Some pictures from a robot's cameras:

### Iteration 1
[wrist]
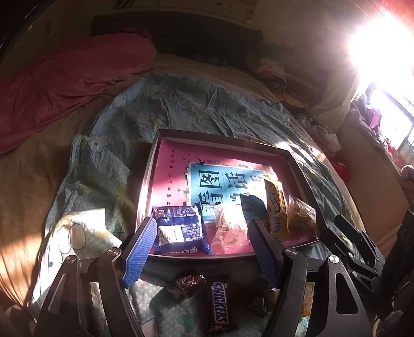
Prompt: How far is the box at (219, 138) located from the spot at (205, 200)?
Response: 14.0 cm

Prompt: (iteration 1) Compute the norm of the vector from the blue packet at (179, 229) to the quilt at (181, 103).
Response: 38.7 cm

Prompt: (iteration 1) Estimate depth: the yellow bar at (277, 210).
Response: 22.4 cm


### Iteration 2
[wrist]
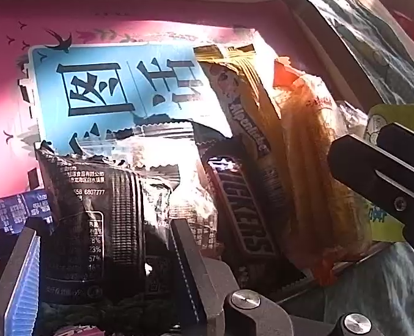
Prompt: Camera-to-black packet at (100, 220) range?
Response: 10.3 cm

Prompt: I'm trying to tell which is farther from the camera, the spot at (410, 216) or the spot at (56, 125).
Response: the spot at (56, 125)

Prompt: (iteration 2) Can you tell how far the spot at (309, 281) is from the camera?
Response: 17.1 cm

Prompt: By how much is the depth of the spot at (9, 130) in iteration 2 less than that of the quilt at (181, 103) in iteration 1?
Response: 27.5 cm

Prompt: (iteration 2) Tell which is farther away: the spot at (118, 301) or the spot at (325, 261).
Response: the spot at (325, 261)

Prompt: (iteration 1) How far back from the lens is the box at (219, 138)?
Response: 31.9 cm

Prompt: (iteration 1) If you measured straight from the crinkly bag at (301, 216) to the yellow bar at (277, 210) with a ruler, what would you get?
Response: 5.1 cm

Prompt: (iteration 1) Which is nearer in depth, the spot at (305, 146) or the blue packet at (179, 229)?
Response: the blue packet at (179, 229)

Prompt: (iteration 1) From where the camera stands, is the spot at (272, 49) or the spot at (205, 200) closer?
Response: the spot at (205, 200)

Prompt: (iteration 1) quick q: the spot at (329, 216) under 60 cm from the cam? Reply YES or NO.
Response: YES

